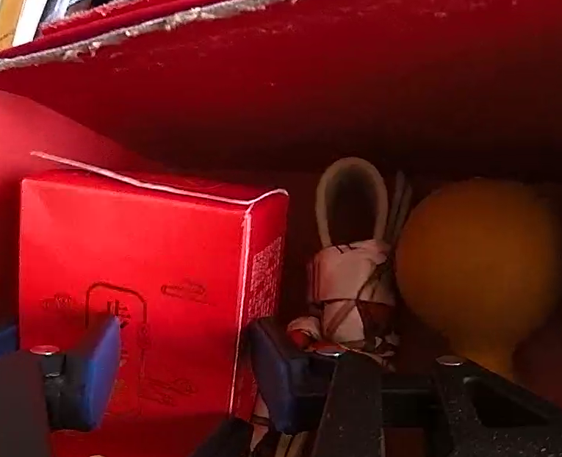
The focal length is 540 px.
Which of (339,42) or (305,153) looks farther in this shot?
(305,153)

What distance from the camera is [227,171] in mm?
266

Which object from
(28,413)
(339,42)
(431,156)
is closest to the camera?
(28,413)

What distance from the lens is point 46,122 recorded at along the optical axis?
21.7 cm

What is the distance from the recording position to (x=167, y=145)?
24.3cm

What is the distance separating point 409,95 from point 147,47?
0.074m

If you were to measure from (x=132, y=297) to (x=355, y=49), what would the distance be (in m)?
0.085

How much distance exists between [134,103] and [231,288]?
9.4cm

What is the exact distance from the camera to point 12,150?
20.3cm

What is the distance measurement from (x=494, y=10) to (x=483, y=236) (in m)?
0.069

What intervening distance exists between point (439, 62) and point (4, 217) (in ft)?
0.571

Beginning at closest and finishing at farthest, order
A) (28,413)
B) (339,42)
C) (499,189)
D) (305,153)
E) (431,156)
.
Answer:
(28,413), (339,42), (499,189), (431,156), (305,153)

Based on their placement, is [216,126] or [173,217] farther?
[216,126]

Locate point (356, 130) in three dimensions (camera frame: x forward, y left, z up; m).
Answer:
(0.182, -0.026, 0.033)

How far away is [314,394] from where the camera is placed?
9.6 centimetres

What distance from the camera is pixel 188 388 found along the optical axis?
0.139 m

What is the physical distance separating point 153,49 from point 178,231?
5.2 centimetres

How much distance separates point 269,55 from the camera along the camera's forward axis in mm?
138

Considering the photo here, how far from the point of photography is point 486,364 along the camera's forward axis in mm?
158

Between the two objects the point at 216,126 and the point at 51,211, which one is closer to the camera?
the point at 51,211

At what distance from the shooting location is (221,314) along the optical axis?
0.447 ft

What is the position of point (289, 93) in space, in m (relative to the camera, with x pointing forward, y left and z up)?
(0.161, -0.003, 0.040)

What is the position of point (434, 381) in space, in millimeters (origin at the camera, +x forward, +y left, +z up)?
(89, -27, -26)
